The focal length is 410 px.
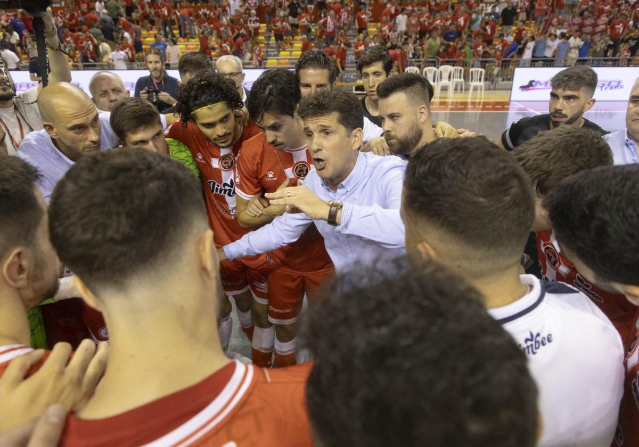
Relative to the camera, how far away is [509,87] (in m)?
17.0

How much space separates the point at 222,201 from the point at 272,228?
3.19 feet

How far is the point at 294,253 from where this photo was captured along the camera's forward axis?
310 centimetres

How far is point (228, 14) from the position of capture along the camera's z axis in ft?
70.3

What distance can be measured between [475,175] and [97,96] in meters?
5.07

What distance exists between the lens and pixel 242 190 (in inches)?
122

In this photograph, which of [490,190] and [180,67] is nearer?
[490,190]

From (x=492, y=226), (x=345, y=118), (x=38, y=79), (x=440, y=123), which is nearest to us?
(x=492, y=226)

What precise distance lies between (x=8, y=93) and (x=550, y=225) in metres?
4.58

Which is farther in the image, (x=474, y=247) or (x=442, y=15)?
(x=442, y=15)

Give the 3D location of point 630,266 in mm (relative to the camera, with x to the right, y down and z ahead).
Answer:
(944, 130, 1231)

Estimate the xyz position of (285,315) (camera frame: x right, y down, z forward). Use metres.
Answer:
(-0.27, 0.74, 3.26)

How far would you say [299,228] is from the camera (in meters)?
2.61

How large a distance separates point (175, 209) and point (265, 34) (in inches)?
924

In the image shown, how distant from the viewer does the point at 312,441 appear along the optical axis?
0.96m

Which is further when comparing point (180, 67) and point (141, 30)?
point (141, 30)

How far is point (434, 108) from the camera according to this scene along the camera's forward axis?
13625 mm

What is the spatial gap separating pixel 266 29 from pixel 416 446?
80.0 feet

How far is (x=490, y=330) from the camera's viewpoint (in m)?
0.65

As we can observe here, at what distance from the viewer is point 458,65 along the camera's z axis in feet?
55.8

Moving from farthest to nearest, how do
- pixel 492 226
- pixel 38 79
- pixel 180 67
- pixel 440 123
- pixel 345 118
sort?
1. pixel 38 79
2. pixel 180 67
3. pixel 440 123
4. pixel 345 118
5. pixel 492 226

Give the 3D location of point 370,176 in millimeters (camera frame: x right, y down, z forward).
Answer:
(334, -306, 2670)

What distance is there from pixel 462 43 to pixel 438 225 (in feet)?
64.6
